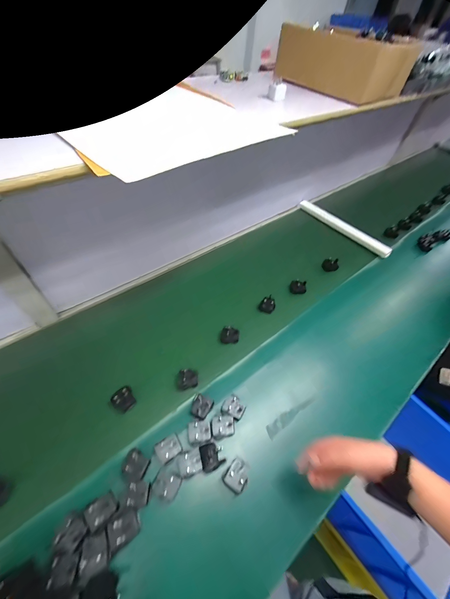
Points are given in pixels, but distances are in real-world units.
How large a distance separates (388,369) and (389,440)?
0.255 metres

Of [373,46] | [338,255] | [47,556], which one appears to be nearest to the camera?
[47,556]

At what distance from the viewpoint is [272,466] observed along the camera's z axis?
539 millimetres

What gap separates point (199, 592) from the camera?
438 mm

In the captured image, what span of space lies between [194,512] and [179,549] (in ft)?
0.192

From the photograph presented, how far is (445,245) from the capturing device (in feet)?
3.513

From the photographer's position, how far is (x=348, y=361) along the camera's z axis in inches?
41.29

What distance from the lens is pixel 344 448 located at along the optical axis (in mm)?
392

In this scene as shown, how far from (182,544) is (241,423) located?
0.239 metres

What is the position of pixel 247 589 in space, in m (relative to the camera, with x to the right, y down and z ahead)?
(0.041, 0.518, 0.442)

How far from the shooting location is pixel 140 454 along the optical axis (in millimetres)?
509

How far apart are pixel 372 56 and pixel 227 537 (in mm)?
1109

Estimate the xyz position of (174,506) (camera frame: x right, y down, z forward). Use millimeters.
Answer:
(-102, 423, 504)

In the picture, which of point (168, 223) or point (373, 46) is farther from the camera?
point (168, 223)

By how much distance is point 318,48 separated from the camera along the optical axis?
699 mm

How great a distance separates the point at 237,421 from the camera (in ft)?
1.873

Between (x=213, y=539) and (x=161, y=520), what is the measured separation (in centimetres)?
10.7

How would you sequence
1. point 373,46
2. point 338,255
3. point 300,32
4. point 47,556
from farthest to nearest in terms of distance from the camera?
point 338,255, point 300,32, point 373,46, point 47,556

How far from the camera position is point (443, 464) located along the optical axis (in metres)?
0.789

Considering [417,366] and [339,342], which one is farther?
[339,342]

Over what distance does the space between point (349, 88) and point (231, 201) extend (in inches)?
27.76

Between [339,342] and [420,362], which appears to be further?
[339,342]

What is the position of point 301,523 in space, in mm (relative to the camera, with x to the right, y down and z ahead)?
(152, 448, 494)
